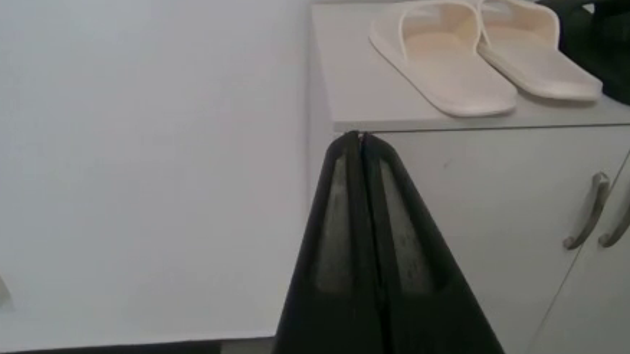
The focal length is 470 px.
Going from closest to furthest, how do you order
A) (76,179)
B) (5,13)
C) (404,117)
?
(404,117) → (5,13) → (76,179)

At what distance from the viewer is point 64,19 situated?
491 millimetres

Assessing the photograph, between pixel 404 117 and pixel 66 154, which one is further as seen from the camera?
pixel 66 154

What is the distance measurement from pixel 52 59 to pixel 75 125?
8.4 cm

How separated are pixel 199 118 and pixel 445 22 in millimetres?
324

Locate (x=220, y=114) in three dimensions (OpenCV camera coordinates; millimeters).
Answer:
(-116, -77, 573)

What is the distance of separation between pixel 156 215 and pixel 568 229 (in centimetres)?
51.0

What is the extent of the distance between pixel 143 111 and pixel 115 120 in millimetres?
36

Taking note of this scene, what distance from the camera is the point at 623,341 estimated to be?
51.9 cm

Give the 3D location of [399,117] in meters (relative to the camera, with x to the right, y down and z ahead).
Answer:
(0.055, -0.039, 0.304)

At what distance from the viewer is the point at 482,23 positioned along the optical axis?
36.5 cm

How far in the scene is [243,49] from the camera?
1.738 feet

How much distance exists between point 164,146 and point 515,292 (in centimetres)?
43.6

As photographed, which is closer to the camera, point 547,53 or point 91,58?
point 547,53

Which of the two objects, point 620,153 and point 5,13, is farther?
point 5,13

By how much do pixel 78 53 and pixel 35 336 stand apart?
52.6 cm

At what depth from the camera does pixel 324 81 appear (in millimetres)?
344

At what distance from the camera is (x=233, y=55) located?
532mm

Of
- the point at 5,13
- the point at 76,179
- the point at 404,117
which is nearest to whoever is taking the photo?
the point at 404,117

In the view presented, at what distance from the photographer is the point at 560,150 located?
336 millimetres

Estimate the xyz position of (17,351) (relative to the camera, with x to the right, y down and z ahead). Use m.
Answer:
(-0.507, 0.298, 0.798)

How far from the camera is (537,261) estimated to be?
0.414 metres

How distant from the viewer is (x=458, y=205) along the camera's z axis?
1.167 ft
